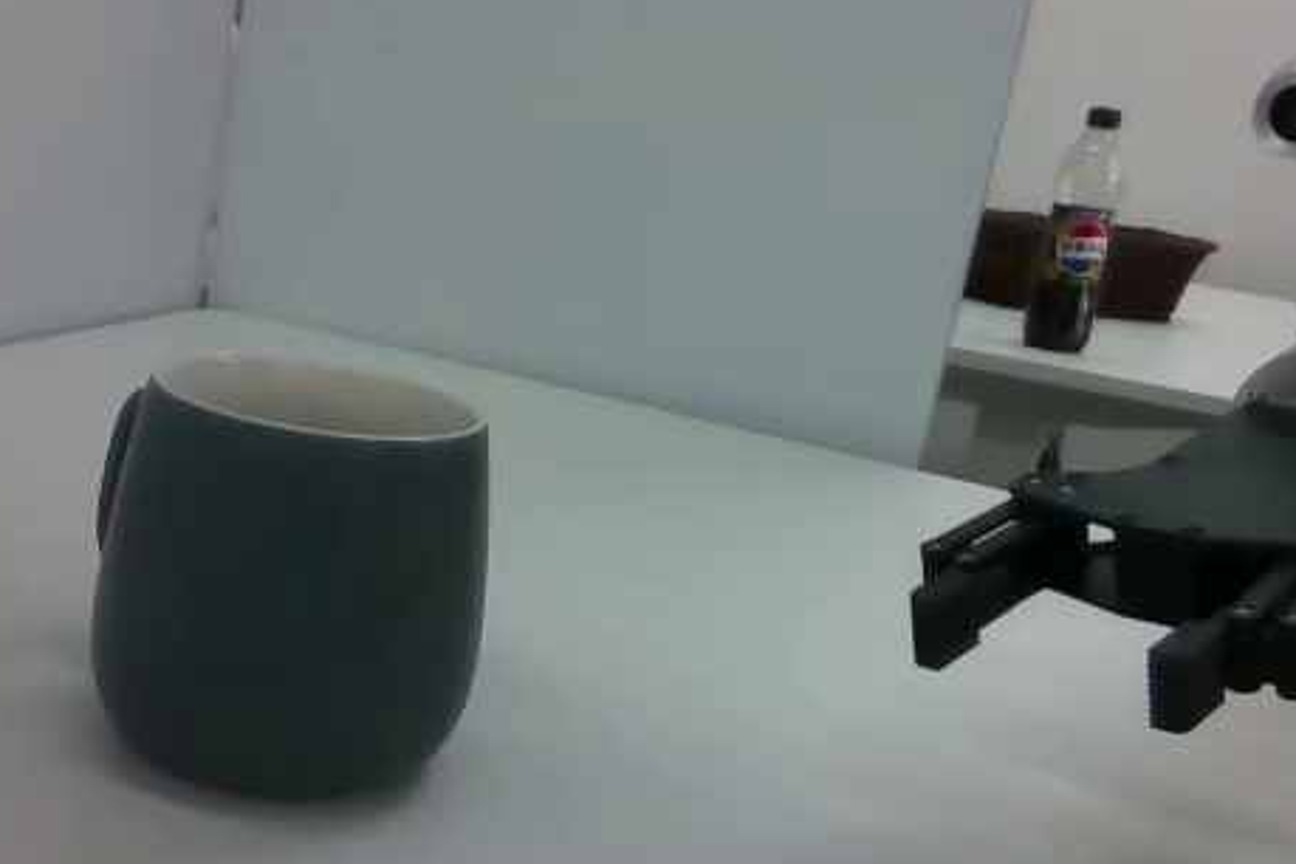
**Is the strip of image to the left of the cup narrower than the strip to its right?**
Yes

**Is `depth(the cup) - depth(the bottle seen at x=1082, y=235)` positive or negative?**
Negative

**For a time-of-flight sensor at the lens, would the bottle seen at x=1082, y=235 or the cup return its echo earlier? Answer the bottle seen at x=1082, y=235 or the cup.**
The cup

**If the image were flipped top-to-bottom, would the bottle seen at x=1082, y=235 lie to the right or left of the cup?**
Right

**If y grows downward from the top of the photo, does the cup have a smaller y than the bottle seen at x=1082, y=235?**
No

